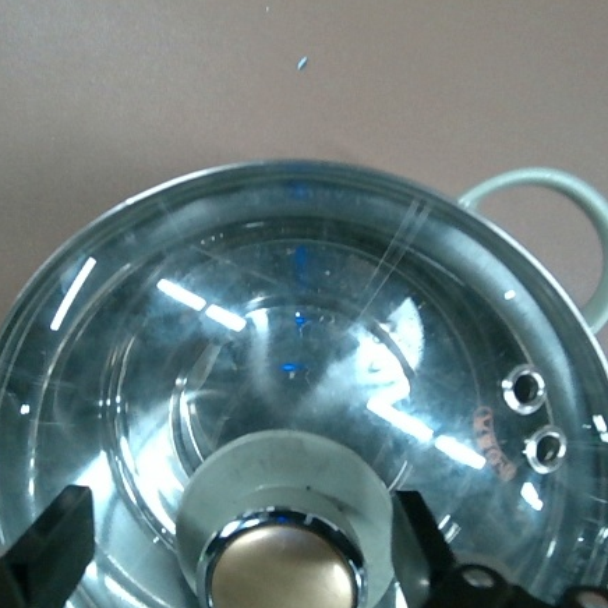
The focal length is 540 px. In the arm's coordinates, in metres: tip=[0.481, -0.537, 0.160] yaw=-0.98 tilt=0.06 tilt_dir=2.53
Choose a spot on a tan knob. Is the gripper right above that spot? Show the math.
Tan knob: pixel (285, 578)
Going straight down, the gripper lands at: (243, 521)
Error right in the picture ≈ 0.013 m
Error up in the picture ≈ -0.004 m
Picture right, in the arm's axes = (cos(yaw), sin(yaw)) = (cos(-0.98), sin(-0.98)) = (0.557, -0.830)
Picture up, in the arm's axes = (-sin(yaw), cos(yaw)) = (0.830, 0.557)
Move = error right * picture right + error up * picture up = 0.013 * (0.557, -0.830) + (-0.004) * (0.830, 0.557) = (0.004, -0.013) m
New position = tip + move = (0.481, -0.537) + (0.004, -0.013) = (0.485, -0.550) m
Length of the move = sqrt(0.004^2 + (-0.013)^2) = 0.014 m
Lined up (within 0.02 m)? 0.014 < 0.02, so yes
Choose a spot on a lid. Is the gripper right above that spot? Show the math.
Lid: pixel (287, 353)
Going straight down, the gripper lands at: (243, 521)
Error right in the picture ≈ 0.010 m
Error up in the picture ≈ 0.032 m
Picture right, in the arm's axes = (cos(yaw), sin(yaw)) = (cos(-0.98), sin(-0.98)) = (0.557, -0.830)
Picture up, in the arm's axes = (-sin(yaw), cos(yaw)) = (0.830, 0.557)
Move = error right * picture right + error up * picture up = 0.010 * (0.557, -0.830) + 0.032 * (0.830, 0.557) = (0.032, 0.010) m
New position = tip + move = (0.481, -0.537) + (0.032, 0.010) = (0.513, -0.527) m
Length of the move = sqrt(0.032^2 + 0.010^2) = 0.034 m
Lined up (within 0.02 m)? 0.034 >= 0.02, so no
